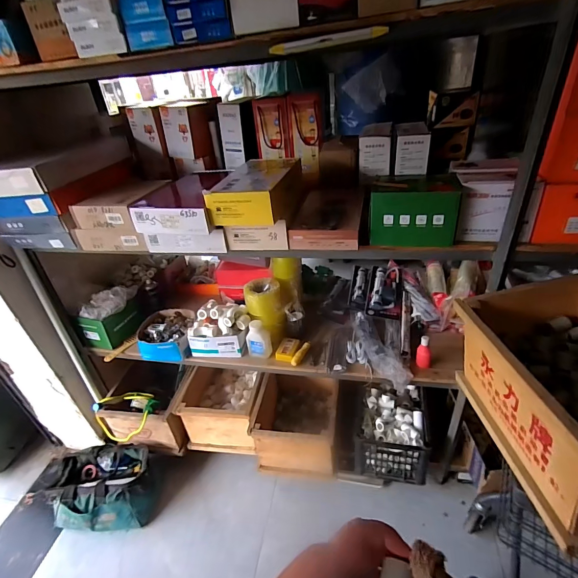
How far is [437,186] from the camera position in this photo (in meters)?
0.876

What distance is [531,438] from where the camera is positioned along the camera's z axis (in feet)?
2.054

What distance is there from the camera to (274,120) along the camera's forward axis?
122.8 centimetres

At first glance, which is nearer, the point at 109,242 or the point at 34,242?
the point at 109,242

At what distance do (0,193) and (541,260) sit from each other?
2.001m

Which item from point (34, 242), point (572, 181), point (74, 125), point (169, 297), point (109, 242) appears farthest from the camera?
point (169, 297)

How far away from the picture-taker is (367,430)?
53.15 inches

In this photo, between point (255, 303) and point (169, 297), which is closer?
point (255, 303)

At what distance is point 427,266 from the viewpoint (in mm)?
1626

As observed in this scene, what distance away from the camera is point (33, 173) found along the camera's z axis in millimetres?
913

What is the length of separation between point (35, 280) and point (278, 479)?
1.225 metres

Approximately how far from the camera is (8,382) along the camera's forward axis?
1.488m

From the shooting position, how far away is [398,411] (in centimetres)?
136.5

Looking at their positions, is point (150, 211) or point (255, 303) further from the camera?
point (255, 303)

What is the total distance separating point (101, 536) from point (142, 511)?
176 millimetres

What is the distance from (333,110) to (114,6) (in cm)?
194.0

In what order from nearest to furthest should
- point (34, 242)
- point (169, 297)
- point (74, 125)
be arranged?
1. point (34, 242)
2. point (74, 125)
3. point (169, 297)

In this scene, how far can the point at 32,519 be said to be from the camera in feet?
4.849

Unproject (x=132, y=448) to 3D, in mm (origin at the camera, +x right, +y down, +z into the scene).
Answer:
(-669, 682, 1491)

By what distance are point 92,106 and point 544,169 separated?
1.531 metres

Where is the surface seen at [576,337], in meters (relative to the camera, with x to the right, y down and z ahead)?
(0.642, 0.109, 0.778)

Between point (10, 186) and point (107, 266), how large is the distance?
59.6 cm

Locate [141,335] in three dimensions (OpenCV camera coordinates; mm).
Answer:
(-583, 182, 1375)
